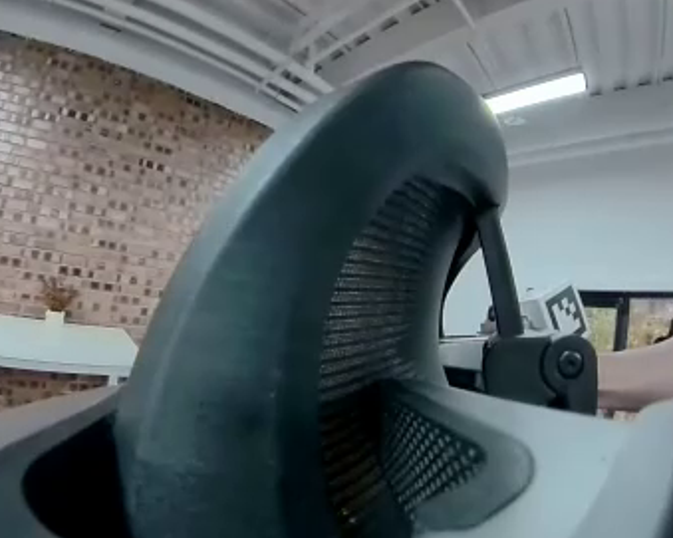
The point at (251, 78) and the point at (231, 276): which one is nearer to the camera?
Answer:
point at (231, 276)
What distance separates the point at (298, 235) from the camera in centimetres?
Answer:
7.5
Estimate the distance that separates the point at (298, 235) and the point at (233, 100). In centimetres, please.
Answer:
293.7
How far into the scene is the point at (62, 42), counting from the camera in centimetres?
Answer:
118.5
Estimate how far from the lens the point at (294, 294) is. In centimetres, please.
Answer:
7.6
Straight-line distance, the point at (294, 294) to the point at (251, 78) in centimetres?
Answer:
298.0
